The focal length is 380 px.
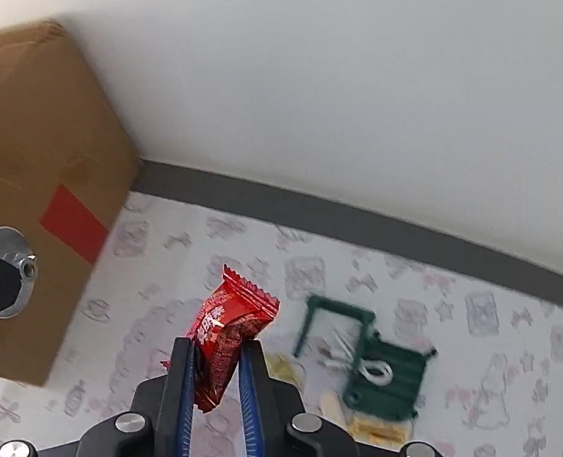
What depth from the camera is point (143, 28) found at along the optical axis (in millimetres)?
290

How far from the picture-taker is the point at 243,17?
25.8 centimetres

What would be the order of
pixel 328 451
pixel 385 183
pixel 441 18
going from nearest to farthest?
pixel 328 451 < pixel 441 18 < pixel 385 183

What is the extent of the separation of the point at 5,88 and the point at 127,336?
10.07 inches

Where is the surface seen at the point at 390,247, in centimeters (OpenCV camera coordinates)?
(11.4, 1.7, 38.0)

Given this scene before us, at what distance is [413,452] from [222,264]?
0.317 m

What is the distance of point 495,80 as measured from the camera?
228 mm

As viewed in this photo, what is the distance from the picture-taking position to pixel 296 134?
13.94 inches

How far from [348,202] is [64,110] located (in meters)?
0.307

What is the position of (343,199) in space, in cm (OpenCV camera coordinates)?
(6.9, -3.2, 40.9)

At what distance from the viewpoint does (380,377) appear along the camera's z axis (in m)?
0.311

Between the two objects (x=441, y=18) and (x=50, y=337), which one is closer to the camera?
(x=441, y=18)

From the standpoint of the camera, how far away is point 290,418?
8.1 cm

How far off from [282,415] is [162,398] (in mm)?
30

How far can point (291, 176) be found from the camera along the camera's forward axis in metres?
0.407

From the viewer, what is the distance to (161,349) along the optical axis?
32.3cm
